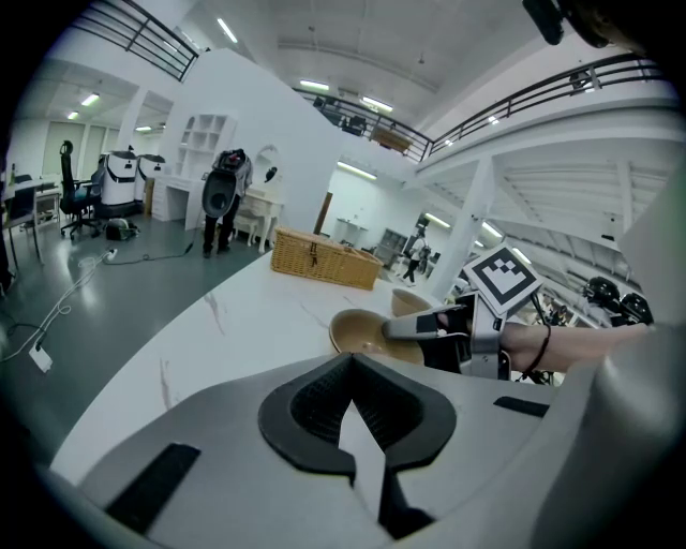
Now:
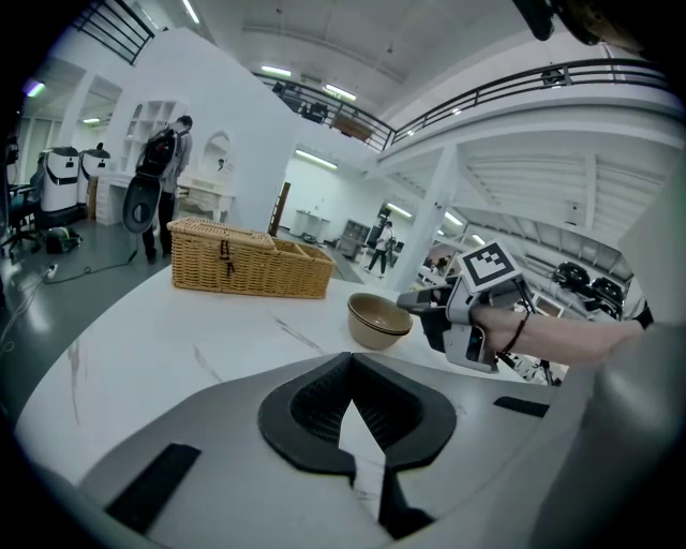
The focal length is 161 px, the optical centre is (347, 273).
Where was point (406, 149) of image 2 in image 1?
[444, 160]
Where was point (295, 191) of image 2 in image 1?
[336, 200]
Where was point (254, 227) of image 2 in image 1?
[299, 233]
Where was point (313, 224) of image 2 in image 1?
[352, 232]
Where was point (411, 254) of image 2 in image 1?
[446, 265]
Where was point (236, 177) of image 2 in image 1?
[284, 186]
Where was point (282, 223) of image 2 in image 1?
[323, 230]
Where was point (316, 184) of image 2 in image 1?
[356, 194]
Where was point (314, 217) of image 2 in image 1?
[353, 225]
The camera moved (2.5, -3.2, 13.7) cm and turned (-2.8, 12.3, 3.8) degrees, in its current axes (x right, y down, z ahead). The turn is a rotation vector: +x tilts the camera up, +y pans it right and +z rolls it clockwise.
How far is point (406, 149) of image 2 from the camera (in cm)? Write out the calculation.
Same point in image 1: (444, 160)
Lens distortion: too large to triangulate
Depth: about 255.4 cm
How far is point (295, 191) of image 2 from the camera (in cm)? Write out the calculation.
Same point in image 1: (336, 200)
Lens distortion: too large to triangulate
Depth: about 425.8 cm
